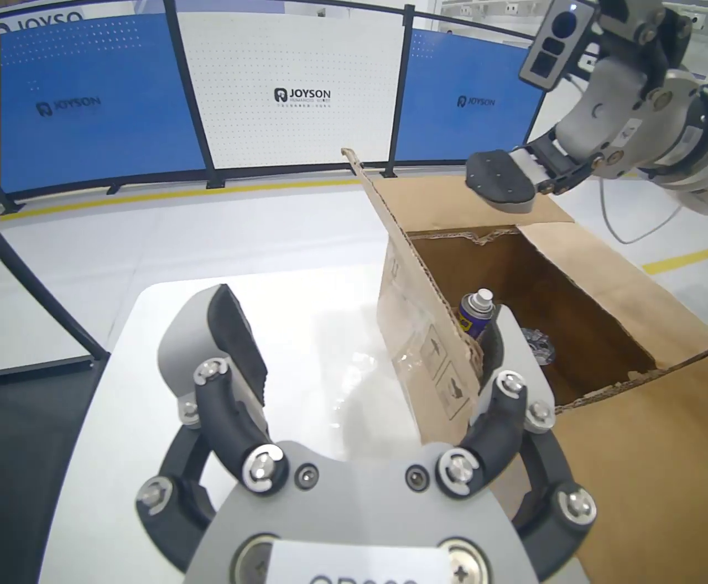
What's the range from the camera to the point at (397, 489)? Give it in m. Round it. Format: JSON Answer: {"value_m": 0.06}
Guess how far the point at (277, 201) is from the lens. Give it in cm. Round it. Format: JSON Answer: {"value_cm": 198}
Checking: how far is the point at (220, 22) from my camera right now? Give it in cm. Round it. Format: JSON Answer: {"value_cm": 147}
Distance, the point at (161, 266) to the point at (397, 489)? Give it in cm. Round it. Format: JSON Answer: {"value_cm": 173}
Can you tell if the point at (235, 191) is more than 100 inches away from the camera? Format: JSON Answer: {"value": false}
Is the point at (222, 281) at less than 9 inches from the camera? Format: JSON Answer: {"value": false}
